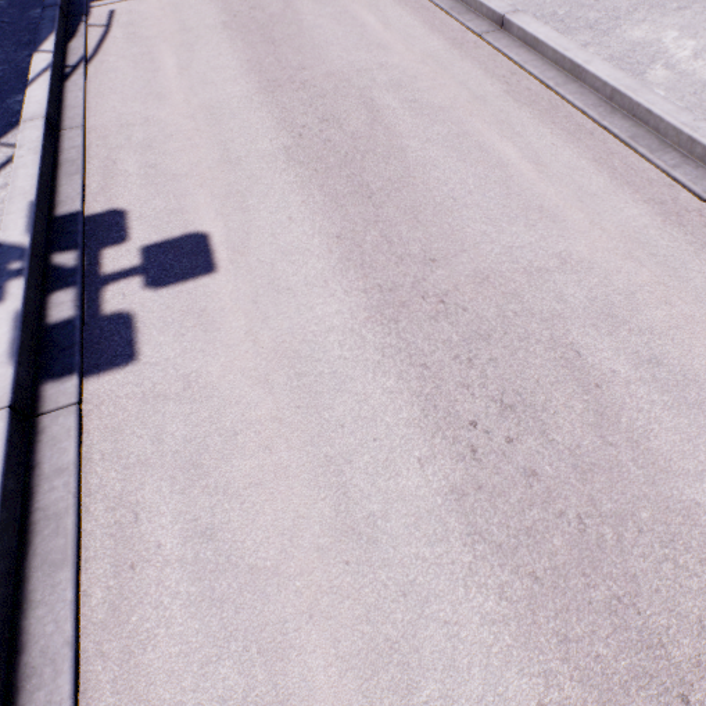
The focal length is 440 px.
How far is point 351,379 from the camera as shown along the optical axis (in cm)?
381

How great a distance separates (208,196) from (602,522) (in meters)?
5.31

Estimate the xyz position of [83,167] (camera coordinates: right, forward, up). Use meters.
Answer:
(-3.57, 6.09, 2.48)

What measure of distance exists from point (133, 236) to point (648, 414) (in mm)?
5457

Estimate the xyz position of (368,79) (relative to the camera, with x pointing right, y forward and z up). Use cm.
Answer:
(26, 699, 430)

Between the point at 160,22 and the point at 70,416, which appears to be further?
the point at 160,22

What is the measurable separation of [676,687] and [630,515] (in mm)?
944

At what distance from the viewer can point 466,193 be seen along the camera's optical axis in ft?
16.8

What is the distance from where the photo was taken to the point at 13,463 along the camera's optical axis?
345cm

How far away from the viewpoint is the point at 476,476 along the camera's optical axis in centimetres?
322

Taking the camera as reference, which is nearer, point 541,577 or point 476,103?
point 541,577

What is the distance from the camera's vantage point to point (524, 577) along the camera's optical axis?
2810 mm

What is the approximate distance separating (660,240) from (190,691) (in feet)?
17.9

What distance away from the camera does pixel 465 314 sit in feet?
13.5

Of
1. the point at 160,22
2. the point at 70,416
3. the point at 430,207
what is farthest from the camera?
the point at 160,22

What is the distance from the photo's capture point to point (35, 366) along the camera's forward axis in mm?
4125

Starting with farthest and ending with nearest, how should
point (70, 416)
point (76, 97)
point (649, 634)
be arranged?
point (76, 97)
point (70, 416)
point (649, 634)

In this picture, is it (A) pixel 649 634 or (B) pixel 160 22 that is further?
(B) pixel 160 22

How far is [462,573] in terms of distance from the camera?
286 cm

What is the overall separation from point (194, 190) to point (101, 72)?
4.37m

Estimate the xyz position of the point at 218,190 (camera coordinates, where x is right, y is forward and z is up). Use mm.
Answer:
(-1654, 5590, 2015)

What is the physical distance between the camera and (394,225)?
16.1 ft

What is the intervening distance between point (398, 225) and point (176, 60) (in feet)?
19.9
